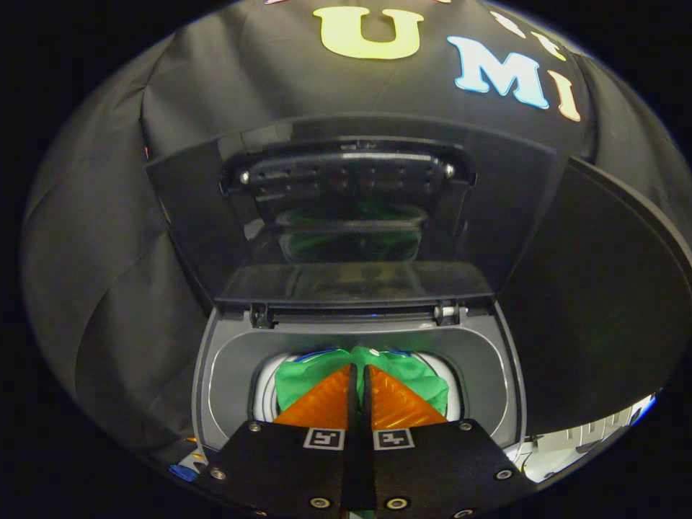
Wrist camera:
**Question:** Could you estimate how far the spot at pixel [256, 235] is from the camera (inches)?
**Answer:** 8.2 in.

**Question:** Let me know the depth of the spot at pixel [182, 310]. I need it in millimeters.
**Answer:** 526 mm.

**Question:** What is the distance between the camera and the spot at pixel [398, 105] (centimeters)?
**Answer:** 48.3 cm.

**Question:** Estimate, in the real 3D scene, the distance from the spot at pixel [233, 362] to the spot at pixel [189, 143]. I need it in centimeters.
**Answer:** 57.5 cm.

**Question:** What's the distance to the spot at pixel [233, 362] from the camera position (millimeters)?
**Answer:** 224 mm.

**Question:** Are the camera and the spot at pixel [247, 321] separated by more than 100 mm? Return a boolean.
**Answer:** True

